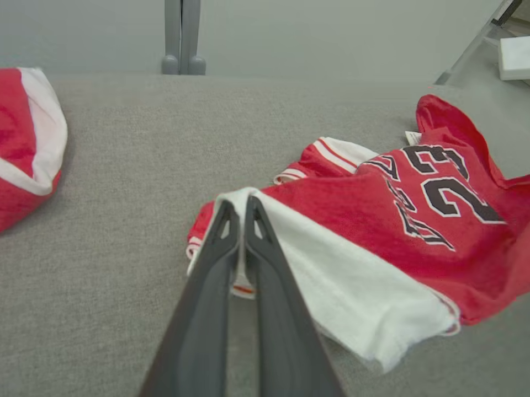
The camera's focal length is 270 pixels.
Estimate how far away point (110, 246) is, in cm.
18.9
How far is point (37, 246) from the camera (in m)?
0.180
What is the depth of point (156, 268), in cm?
18.6
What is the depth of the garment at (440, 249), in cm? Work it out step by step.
Real span: about 14.8 cm
Edge pixels: (385, 154), (481, 320)
Span in pixels = sqrt((481 - 385)^2 + (320 - 154)^2) = 192 px
Depth = focal length * real span / span in pixels = 270 * 14.8 / 192 = 20.8 cm
